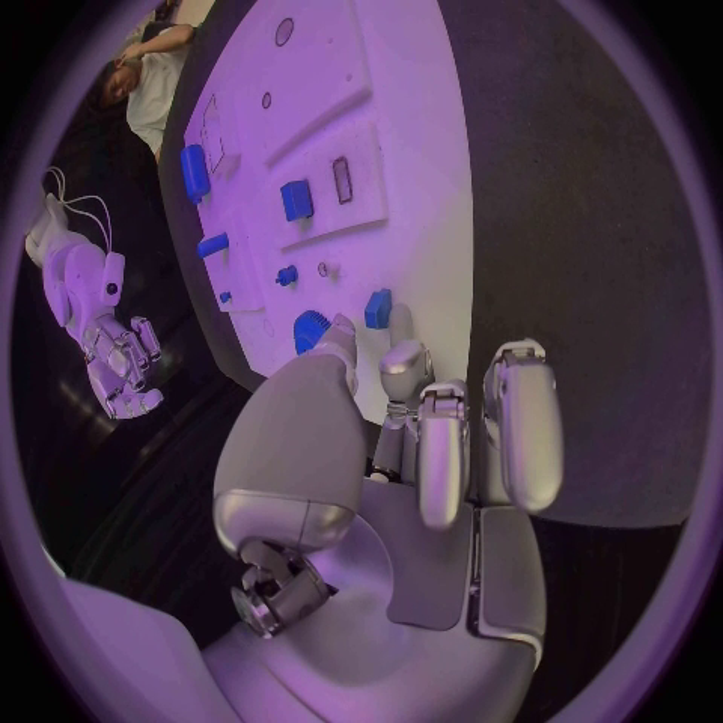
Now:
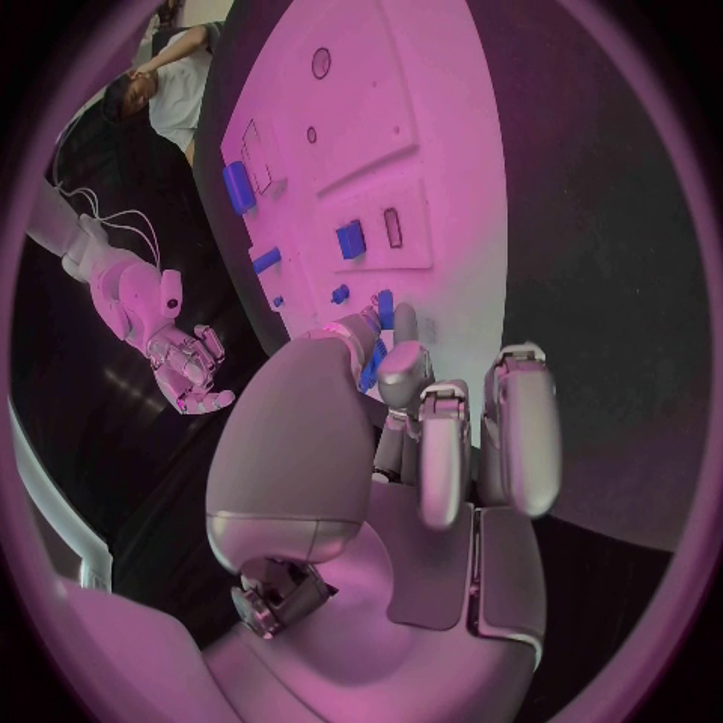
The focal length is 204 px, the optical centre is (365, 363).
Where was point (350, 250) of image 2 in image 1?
[294, 210]
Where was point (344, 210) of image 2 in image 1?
[292, 172]
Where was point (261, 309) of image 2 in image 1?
[212, 314]
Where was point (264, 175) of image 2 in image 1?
[218, 150]
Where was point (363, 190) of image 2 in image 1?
[313, 147]
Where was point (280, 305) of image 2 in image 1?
[228, 301]
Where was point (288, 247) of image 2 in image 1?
[236, 230]
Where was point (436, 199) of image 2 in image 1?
[389, 143]
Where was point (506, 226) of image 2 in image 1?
[468, 162]
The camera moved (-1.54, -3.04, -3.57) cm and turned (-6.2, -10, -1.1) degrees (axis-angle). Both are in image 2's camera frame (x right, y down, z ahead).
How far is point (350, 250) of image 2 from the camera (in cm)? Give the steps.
Match in image 1: (294, 210)
Lens distortion: too large to triangulate
Depth ≈ 15.8 cm
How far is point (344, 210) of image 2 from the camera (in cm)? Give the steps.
Match in image 1: (292, 172)
Lens distortion: too large to triangulate
Depth ≈ 16.3 cm
